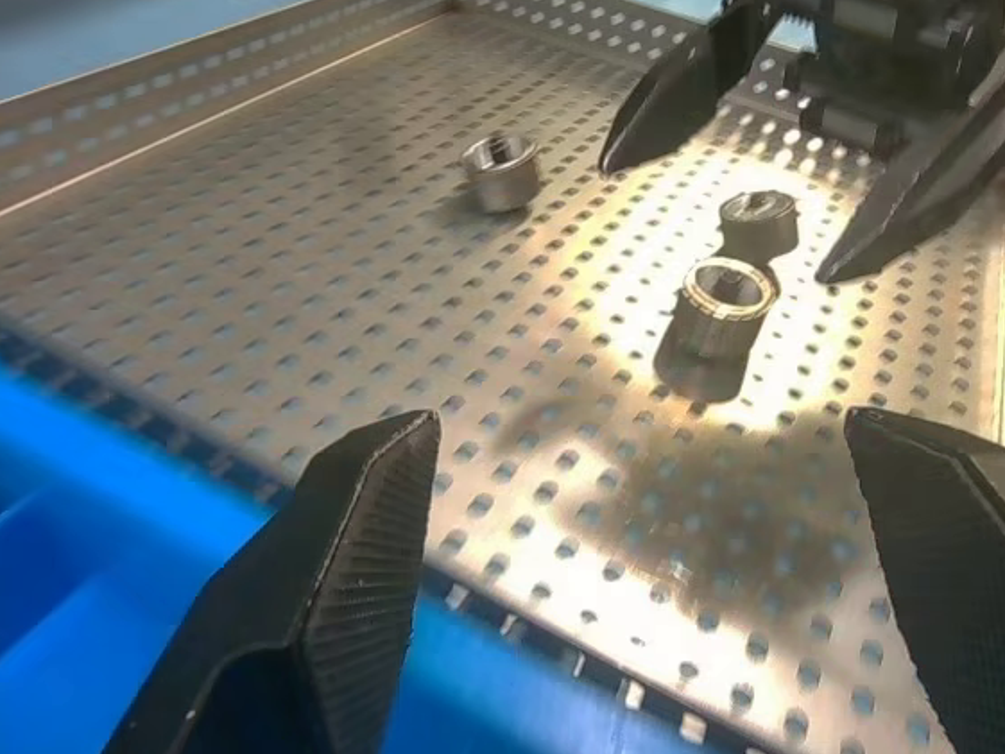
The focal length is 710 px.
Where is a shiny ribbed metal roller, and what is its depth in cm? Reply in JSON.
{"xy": [724, 303], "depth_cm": 26.4}
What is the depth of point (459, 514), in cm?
20.4
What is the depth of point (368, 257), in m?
0.286
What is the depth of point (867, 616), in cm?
19.3
